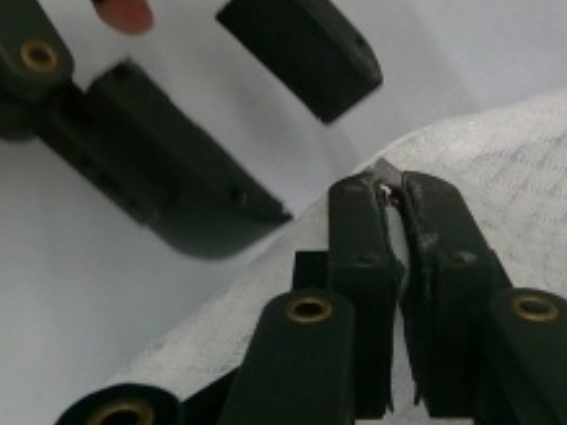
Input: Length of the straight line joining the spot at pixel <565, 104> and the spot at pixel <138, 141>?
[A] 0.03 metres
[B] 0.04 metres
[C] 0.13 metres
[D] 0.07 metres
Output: C
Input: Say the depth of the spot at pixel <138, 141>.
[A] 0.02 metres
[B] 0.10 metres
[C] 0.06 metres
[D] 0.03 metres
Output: B
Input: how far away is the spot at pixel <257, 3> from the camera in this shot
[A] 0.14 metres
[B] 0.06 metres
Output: A
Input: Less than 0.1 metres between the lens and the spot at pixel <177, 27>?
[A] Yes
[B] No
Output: B
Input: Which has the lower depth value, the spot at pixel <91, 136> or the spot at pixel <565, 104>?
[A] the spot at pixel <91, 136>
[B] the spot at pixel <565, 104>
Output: A
